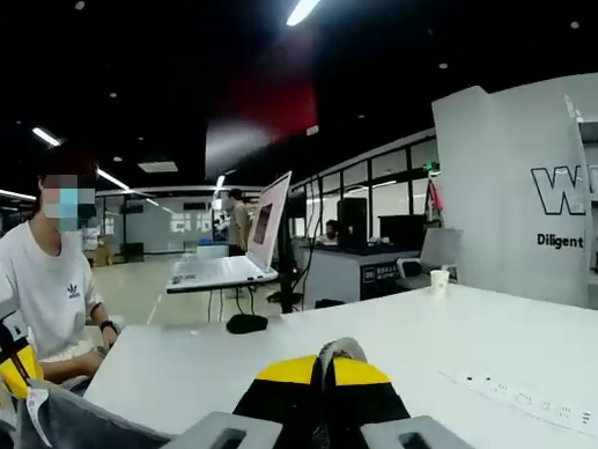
How far is point (481, 318) from where the picture was taken? Use a full sentence. The z-distance from the camera to point (481, 318) is 0.48 m.
What's the depth of point (452, 141) in this frame? Use a full sentence. From where the picture was taken, point (452, 141) is about 2.27 m away.
Quick one: depth of point (141, 335)? Use a full sentence. The z-distance from the camera to point (141, 335) is 0.45 m.
What's the depth to point (178, 204)? Use a full sentence. Point (178, 204) appears at a camera distance of 5.45 m.
I wonder if point (348, 374) is further away from the camera than point (327, 282). Write 1 for yes and 0 for no. 0
I'd like the distance from the camera to point (356, 299). Use a full sentence. The camera depth at point (356, 299) is 2.23 m.
Measure the straight-line distance from point (481, 318) to point (452, 141). Use a full sentence. The segment joining point (481, 318) and point (452, 141) has a length of 2.50 m.
